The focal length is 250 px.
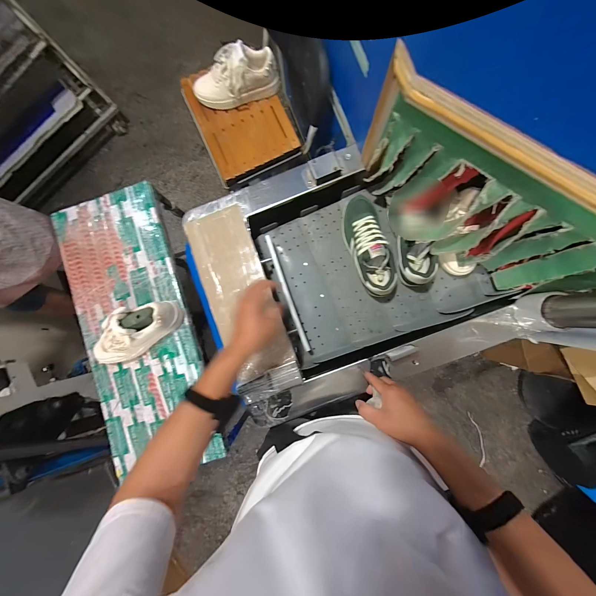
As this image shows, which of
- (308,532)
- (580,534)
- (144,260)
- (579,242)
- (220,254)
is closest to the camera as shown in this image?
(308,532)

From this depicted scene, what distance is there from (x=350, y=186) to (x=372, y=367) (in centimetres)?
47.4

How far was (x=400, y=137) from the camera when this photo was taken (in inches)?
19.12

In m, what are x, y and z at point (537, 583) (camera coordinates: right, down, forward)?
(0.275, 0.328, 0.290)

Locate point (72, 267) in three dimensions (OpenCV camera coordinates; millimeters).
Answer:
(-674, -92, 757)

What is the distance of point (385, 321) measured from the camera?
0.66 m

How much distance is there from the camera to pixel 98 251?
75.3cm

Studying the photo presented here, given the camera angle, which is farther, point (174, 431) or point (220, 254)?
point (220, 254)

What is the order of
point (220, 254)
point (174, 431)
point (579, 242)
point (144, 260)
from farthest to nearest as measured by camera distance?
point (144, 260) → point (220, 254) → point (579, 242) → point (174, 431)

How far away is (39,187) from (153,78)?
0.88 metres

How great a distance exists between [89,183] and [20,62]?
0.50m

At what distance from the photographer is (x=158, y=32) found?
63.48 inches

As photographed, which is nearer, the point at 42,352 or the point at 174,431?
the point at 174,431

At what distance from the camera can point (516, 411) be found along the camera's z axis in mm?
1276

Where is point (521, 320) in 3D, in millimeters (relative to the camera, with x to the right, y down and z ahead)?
(520, 51, 589)

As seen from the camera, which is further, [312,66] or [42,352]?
[42,352]

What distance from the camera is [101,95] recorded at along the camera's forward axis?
126.4 cm

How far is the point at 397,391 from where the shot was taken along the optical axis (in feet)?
1.52

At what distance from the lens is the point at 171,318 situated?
26.77 inches

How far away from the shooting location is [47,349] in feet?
3.92

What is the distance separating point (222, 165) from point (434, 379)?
138.0cm

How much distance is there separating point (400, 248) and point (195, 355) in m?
0.62

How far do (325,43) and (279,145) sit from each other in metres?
0.27
